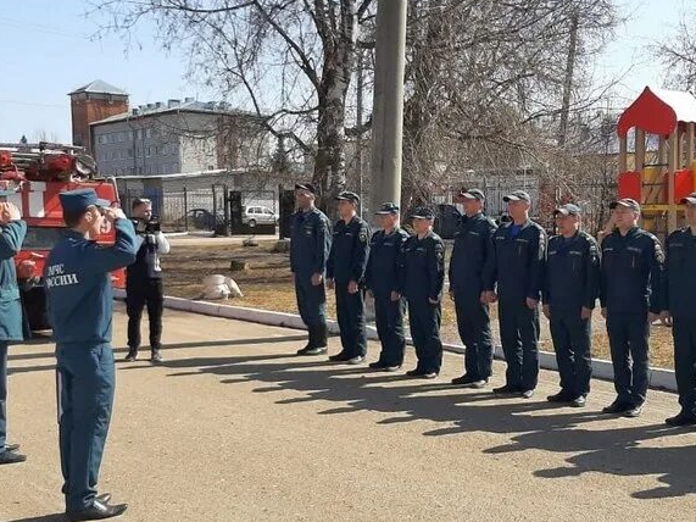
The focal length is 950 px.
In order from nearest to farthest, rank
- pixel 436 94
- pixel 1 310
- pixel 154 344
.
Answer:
pixel 1 310
pixel 154 344
pixel 436 94

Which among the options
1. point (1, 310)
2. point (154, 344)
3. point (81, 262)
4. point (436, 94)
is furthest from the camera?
point (436, 94)

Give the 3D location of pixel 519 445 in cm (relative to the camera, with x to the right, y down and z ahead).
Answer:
(124, 133, 676)

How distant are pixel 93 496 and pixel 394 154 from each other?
309 inches

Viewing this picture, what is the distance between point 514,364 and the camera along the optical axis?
8718mm

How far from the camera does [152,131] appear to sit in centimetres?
2396

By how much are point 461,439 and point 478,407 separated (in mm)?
1134

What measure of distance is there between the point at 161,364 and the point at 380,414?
350cm

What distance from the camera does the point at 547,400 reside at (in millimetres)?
8284

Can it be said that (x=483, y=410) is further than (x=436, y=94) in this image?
No

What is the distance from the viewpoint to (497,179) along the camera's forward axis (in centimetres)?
2081

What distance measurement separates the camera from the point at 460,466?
6248 mm

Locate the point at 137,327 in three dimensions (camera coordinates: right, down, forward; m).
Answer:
(-2.35, 0.75, 10.79)

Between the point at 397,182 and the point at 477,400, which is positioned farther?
the point at 397,182

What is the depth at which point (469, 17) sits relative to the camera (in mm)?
18289

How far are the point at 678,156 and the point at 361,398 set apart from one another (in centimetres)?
978

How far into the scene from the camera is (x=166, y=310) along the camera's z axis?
16.1m

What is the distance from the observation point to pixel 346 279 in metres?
10.6

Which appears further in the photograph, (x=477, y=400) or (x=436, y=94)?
(x=436, y=94)

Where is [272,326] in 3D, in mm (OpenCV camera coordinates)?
(-1096, 954, 13946)

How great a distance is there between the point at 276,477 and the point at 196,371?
414 cm

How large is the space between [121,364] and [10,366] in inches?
44.6

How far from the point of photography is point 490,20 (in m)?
18.5
